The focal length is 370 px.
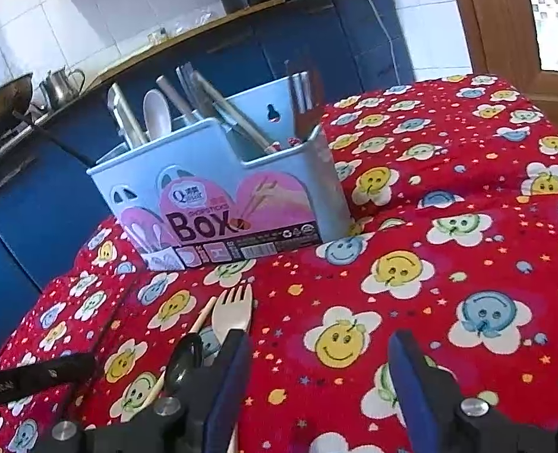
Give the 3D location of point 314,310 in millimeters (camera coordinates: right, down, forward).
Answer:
(19, 47, 198)

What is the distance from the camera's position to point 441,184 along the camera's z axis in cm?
25.8

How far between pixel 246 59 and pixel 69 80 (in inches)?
24.04

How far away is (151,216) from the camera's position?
274 millimetres

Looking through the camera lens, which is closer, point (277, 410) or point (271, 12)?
point (277, 410)

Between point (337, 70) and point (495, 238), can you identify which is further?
point (337, 70)

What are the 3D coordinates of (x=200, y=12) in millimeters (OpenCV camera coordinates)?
(-347, -894, 1311)

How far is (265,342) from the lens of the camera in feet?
0.636

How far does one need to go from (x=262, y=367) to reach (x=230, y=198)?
4.58 inches

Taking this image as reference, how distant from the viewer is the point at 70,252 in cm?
75.2

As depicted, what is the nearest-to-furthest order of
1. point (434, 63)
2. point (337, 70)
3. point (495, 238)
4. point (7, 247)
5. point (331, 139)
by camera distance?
1. point (495, 238)
2. point (331, 139)
3. point (7, 247)
4. point (337, 70)
5. point (434, 63)

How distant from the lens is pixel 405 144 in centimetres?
31.6

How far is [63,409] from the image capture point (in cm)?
21.1

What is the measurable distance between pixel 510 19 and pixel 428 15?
0.355m

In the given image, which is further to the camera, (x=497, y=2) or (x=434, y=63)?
(x=434, y=63)

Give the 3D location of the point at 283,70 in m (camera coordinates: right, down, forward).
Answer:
(0.004, -0.474, 1.042)

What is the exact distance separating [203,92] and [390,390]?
238 millimetres

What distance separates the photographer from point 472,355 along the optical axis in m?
0.133

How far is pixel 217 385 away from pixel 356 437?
75 mm

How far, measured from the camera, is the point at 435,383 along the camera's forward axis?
0.083 metres

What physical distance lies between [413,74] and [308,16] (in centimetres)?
66.8

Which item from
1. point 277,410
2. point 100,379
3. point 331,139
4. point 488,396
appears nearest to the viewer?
point 488,396

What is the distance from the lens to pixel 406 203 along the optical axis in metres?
0.273
